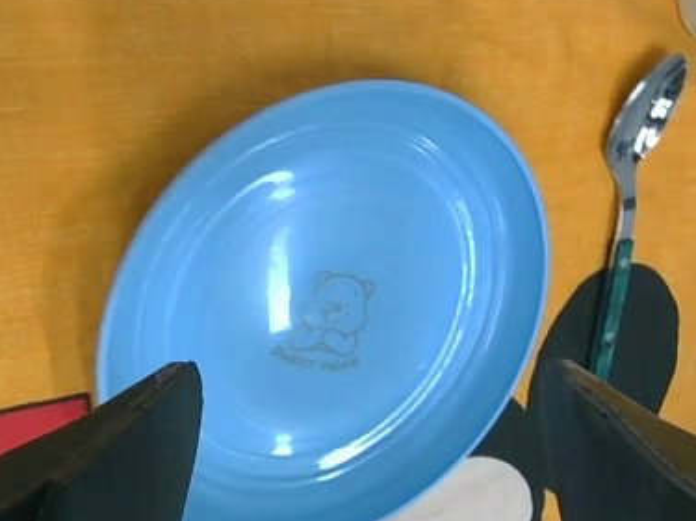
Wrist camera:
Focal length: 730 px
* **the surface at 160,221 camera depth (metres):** 0.230
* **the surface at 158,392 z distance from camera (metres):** 0.123
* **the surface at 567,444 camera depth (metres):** 0.128
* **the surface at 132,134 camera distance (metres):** 0.238
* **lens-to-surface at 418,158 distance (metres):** 0.289
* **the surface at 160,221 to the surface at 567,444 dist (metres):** 0.149
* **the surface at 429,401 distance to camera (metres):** 0.343
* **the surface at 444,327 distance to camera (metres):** 0.336
